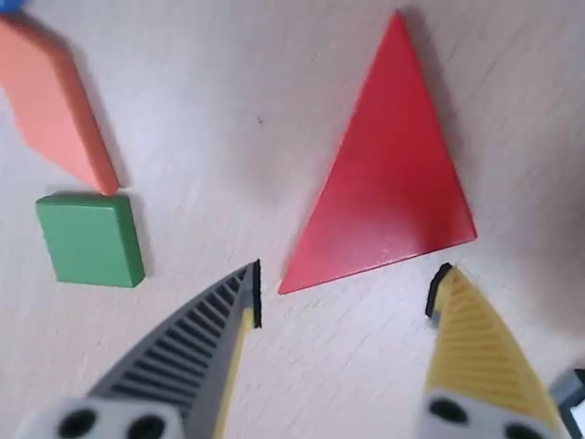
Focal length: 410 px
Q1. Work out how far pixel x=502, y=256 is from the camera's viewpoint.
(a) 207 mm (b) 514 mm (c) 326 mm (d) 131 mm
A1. d

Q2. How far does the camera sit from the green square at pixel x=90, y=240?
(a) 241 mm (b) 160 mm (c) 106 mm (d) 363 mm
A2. b

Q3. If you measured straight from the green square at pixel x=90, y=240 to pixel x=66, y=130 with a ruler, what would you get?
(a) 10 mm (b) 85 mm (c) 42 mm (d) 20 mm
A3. c

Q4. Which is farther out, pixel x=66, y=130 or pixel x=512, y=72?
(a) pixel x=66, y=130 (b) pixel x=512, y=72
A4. a

